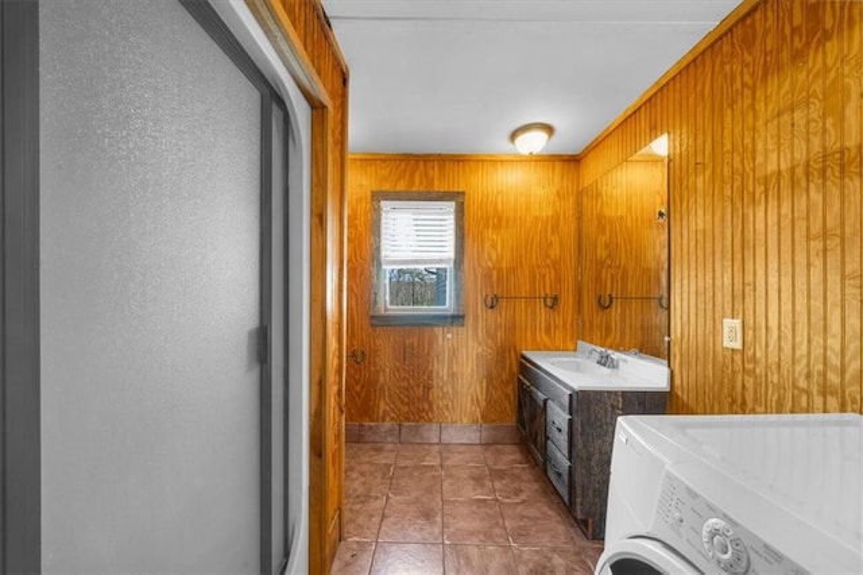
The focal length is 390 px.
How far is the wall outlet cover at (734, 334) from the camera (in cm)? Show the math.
Edges: (732, 318), (732, 349)
True span ≈ 13.4 cm
Span in the image = 349 - 318 = 31 px
Depth = focal length * true span / span in the image = 390 * 13.4 / 31 = 168.6 cm
